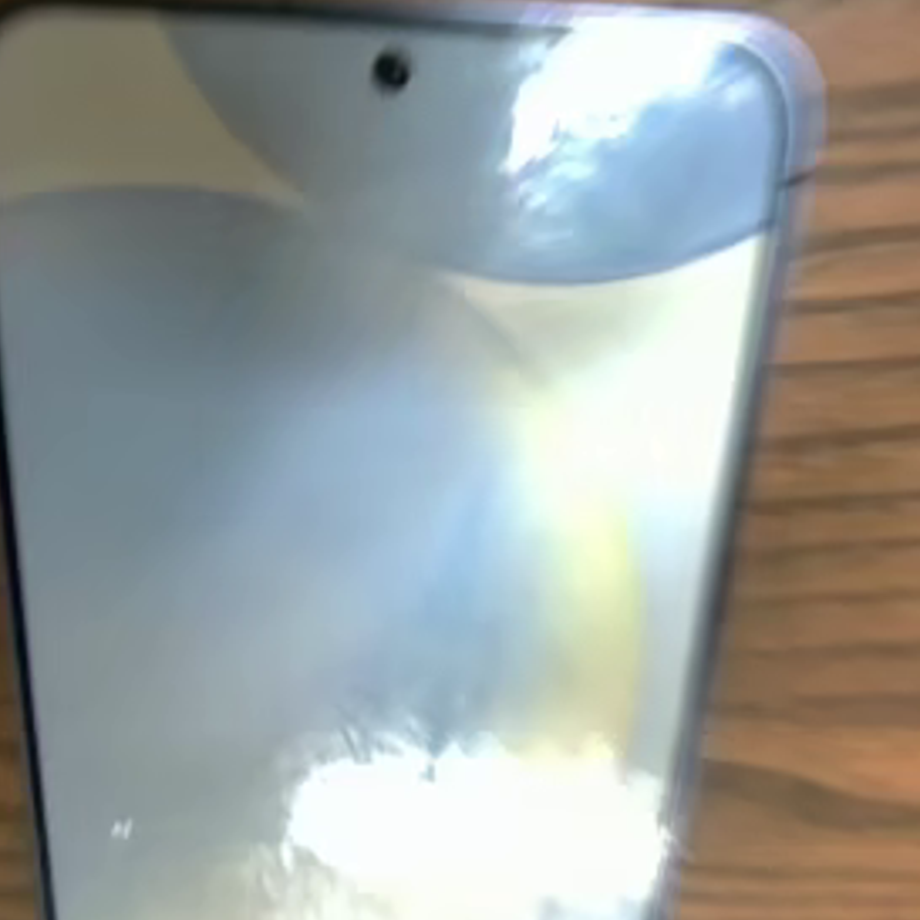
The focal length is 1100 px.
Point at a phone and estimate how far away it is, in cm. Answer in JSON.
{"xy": [385, 240], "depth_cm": 10.0}
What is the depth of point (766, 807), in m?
0.140
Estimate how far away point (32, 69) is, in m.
0.093
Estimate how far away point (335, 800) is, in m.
0.125
